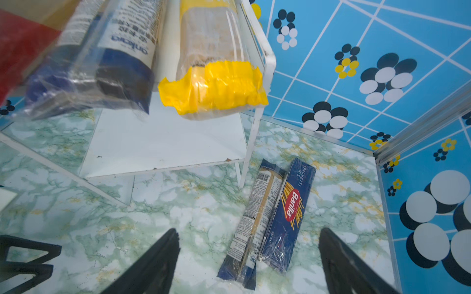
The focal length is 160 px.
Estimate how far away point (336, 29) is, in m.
0.383
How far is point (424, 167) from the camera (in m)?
0.458
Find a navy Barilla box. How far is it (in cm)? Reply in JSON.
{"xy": [288, 216], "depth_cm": 39.3}
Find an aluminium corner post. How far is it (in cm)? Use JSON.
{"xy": [421, 132], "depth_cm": 47.5}
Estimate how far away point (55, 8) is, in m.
0.166
